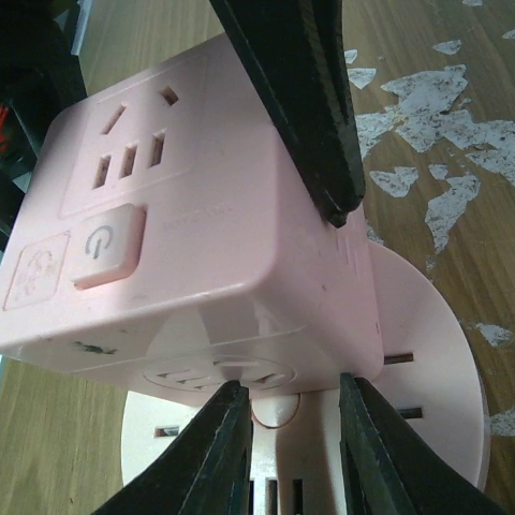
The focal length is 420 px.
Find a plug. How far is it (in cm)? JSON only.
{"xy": [175, 267], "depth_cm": 5.9}
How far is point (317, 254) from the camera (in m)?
0.068
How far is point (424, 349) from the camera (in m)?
0.102
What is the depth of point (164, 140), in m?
0.075
